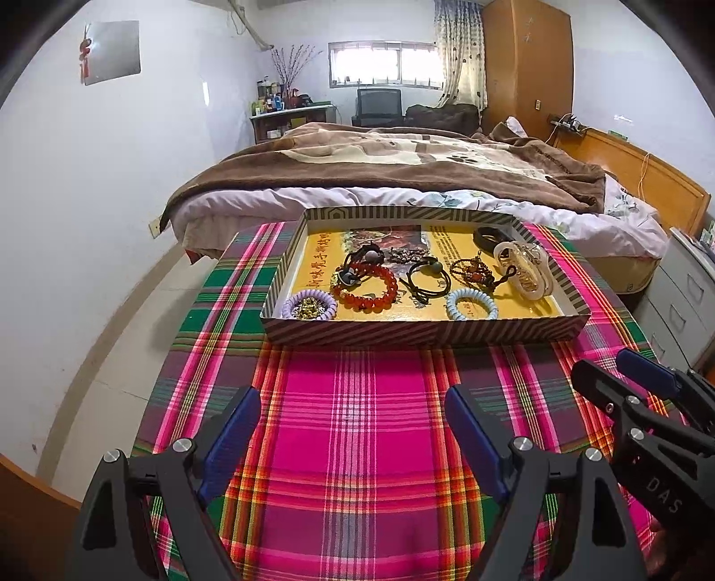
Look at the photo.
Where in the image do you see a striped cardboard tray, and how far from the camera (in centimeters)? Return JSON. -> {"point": [420, 332], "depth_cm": 22.1}
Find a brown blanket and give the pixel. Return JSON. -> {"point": [402, 166]}
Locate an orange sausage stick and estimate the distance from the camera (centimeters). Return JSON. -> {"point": null, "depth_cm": null}
